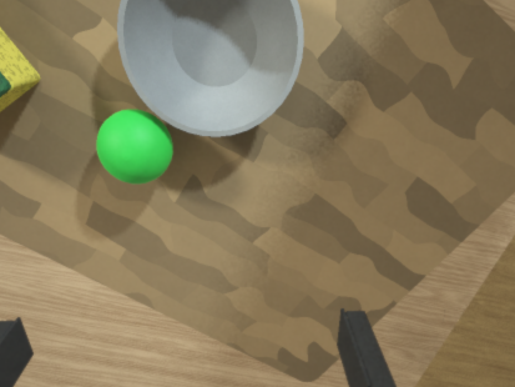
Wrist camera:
what's the in-plane offset to the ball at pixel x=135, y=146 from the tool tip's line
(A) right: 3.8 centimeters, down: 2.7 centimeters
(B) left: 3.8 centimeters, down: 2.7 centimeters
(C) right: 3.8 centimeters, up: 2.7 centimeters
(D) left: 3.8 centimeters, up: 2.7 centimeters
=> D
Compute the distance along the gripper's forward axis from the finger tips to the ball at pixel x=135, y=146.
(A) 19.3 centimeters
(B) 11.3 centimeters
=> B
In the gripper's frame, where vertically is the point at x=35, y=358 compared with the gripper's line of pointing?
(A) up: 16.8 centimeters
(B) down: 16.8 centimeters
=> B
Quick one: in the hand's frame, is the point at x=268, y=382 up or down from the tool line, and how far?
(A) up: 20.2 centimeters
(B) down: 20.2 centimeters
=> B
